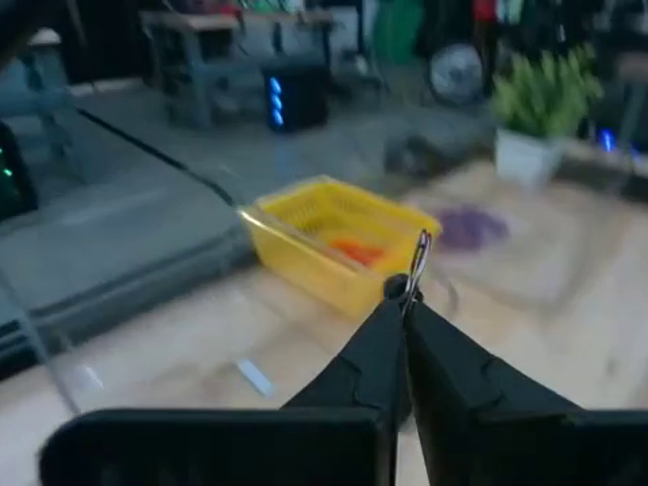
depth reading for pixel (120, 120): 3.992 m
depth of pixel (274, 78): 3.415 m
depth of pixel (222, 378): 0.313 m
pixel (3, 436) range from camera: 0.283 m
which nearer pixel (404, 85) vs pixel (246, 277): Pixel (246, 277)
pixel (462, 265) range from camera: 0.425 m
